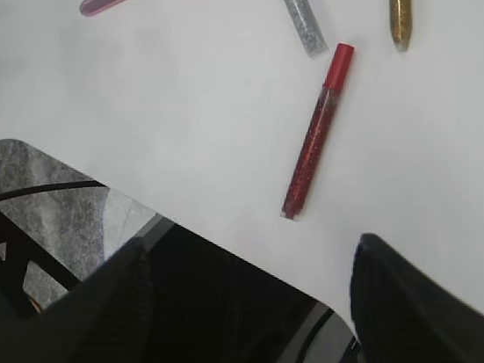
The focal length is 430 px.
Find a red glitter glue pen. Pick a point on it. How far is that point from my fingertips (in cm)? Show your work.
Where the fingertips would meet: pixel (248, 247), depth ≈ 12.1 cm
Red glitter glue pen: pixel (314, 133), depth ≈ 30.6 cm
Forward = object depth - fingertip depth = 30.6 - 12.1 = 18.5 cm
Right of the fingertips ≈ 4.5 cm
Down from the fingertips ≈ -4.3 cm
Distance = √(forward² + right² + down²) = √(18.5² + 4.5² + (-4.3)²) = 19.5 cm
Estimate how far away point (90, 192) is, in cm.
125.1
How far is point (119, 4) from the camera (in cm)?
37.0
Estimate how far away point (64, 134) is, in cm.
39.3
